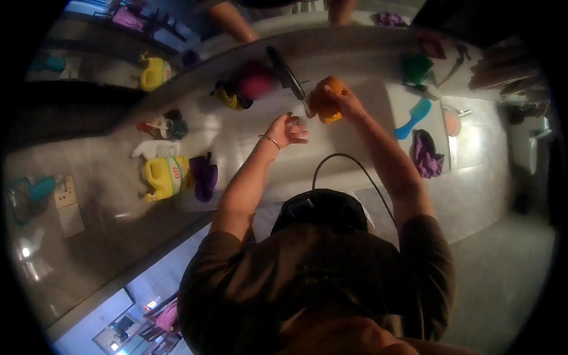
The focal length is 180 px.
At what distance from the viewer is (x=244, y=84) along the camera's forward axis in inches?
19.91

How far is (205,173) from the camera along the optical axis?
650mm

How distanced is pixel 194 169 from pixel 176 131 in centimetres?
17.5

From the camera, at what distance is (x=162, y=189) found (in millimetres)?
519

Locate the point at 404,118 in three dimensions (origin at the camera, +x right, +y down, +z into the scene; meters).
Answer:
(0.417, -0.224, 0.496)

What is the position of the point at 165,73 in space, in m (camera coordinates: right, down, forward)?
(-0.450, -0.422, 0.491)

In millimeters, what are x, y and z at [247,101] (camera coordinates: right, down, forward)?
(-116, -267, 542)

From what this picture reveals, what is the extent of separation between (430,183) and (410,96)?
1.409 metres

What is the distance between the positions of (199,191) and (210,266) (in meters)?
0.480

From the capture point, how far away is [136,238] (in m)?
0.500

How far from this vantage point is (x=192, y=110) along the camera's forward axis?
0.619 meters

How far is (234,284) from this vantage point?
0.653 feet

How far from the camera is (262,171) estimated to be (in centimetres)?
45.2

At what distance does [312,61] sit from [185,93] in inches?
19.71

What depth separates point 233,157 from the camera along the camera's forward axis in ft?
2.389

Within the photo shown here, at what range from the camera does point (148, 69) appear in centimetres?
43.4

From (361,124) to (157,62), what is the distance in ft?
2.464

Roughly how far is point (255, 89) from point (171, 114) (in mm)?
380
